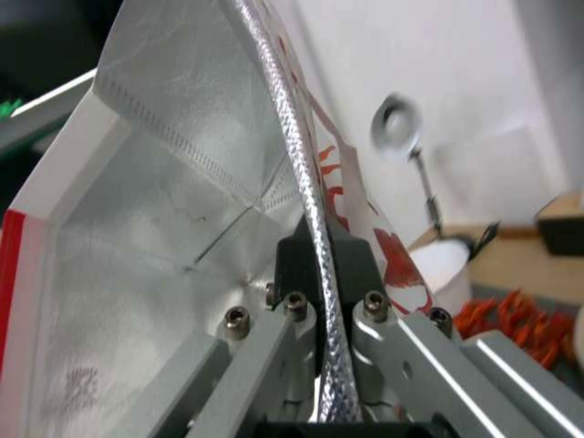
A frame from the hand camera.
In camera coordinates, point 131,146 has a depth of 9 in.
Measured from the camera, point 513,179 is 30 in away.
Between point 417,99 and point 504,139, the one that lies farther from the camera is point 417,99.
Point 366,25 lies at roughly 40 in from the camera.
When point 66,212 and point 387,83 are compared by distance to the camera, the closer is point 66,212.
